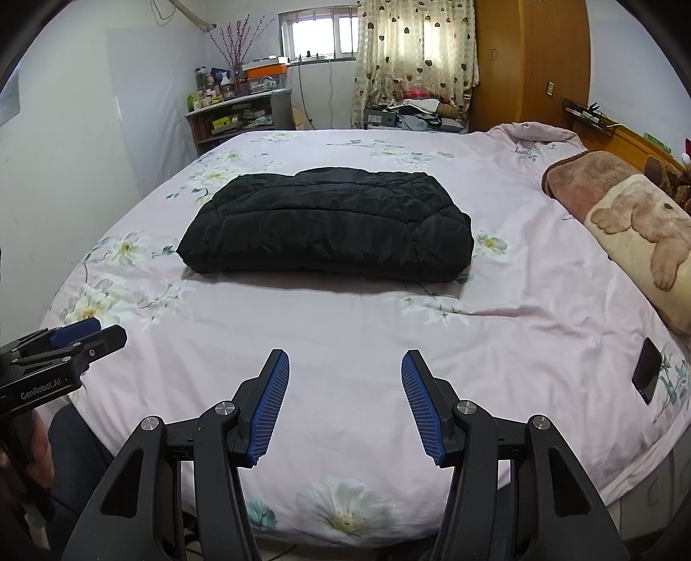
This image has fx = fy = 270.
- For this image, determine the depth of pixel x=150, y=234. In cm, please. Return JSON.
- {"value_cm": 50.0}
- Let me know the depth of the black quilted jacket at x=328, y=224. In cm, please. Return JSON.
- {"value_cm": 36.6}
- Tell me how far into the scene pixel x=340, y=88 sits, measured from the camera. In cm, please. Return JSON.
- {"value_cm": 158.3}
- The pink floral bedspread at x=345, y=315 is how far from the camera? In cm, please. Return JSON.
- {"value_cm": 36.2}
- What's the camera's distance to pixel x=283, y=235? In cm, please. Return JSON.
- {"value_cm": 36.9}
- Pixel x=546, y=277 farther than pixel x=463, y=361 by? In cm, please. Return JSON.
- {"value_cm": 8.7}
